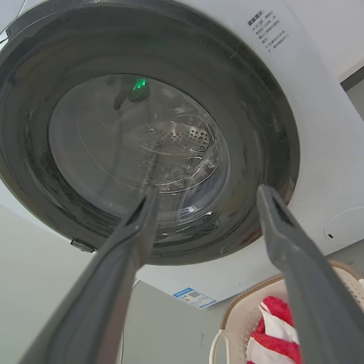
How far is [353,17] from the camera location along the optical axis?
74.0cm

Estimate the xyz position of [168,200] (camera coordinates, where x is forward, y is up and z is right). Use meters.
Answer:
(0.544, -0.039, -0.029)

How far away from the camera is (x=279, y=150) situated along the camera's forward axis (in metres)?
0.347

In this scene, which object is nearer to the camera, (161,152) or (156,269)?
(161,152)

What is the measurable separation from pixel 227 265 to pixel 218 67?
481mm

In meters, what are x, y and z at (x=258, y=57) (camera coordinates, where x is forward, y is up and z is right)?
(0.271, 0.140, 0.085)

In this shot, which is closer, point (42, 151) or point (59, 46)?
point (59, 46)

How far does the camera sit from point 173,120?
1.432 feet

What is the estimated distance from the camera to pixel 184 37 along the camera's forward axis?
0.893 ft

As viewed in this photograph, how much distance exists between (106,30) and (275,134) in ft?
0.791

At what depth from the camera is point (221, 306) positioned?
761 millimetres

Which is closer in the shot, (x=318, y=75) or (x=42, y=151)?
(x=318, y=75)

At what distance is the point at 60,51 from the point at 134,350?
1055 mm

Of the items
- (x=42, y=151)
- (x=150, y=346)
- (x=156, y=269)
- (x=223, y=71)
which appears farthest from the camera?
(x=150, y=346)

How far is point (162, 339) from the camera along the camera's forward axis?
35.24 inches

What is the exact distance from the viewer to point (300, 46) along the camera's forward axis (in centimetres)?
29.9

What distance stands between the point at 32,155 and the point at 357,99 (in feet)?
3.155

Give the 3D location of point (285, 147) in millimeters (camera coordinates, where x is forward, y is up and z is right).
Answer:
(339, 49, 145)

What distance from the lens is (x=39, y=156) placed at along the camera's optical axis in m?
0.444

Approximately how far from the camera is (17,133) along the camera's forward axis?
1.340ft

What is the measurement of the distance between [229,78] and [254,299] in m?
0.455

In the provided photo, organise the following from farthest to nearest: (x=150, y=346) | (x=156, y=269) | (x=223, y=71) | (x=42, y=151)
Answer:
(x=150, y=346), (x=156, y=269), (x=42, y=151), (x=223, y=71)

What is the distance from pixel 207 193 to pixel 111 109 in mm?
229
